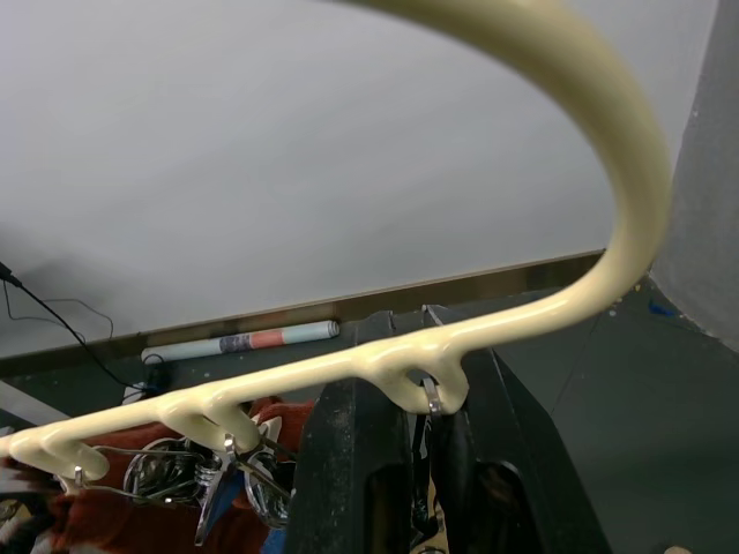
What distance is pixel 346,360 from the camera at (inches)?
2.7 in.
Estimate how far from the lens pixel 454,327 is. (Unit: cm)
Somewhere near 6.4 cm.
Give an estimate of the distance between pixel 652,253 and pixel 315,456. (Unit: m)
Around 0.054 m.
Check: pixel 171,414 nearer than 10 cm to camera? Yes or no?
yes
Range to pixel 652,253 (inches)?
Around 2.4 in.
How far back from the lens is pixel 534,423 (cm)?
Close to 6.5 cm.
